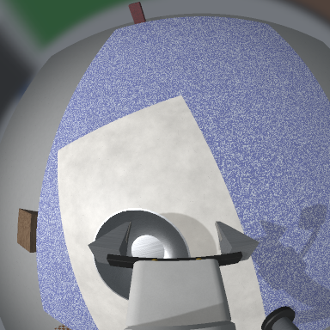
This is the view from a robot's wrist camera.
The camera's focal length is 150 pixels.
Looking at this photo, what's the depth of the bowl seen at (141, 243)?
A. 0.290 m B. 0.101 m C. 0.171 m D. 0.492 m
A
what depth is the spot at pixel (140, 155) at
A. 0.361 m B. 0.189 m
A
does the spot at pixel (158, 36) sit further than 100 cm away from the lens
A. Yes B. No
B
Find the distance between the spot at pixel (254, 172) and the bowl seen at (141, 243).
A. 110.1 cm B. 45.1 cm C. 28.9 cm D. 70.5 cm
C
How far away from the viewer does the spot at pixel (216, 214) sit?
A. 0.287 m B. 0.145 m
A
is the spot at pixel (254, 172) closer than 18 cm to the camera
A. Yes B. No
B
